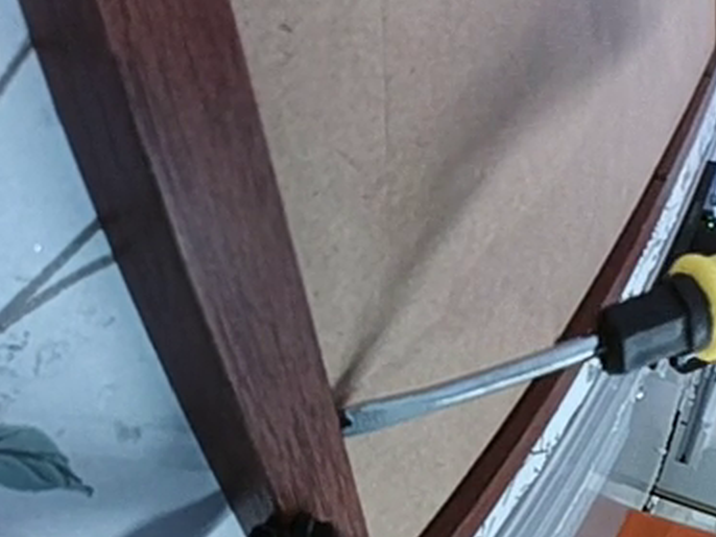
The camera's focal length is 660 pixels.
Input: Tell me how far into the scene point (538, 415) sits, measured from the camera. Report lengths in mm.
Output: That's 179 millimeters.
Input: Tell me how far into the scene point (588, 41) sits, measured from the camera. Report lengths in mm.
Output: That's 164 millimeters.
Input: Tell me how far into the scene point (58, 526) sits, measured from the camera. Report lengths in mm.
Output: That's 76 millimeters.
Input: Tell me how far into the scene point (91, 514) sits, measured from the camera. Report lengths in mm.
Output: That's 80 millimeters.
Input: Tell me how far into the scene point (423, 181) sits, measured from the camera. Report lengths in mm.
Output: That's 110 millimeters.
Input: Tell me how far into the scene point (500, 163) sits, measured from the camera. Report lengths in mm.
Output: That's 133 millimeters.
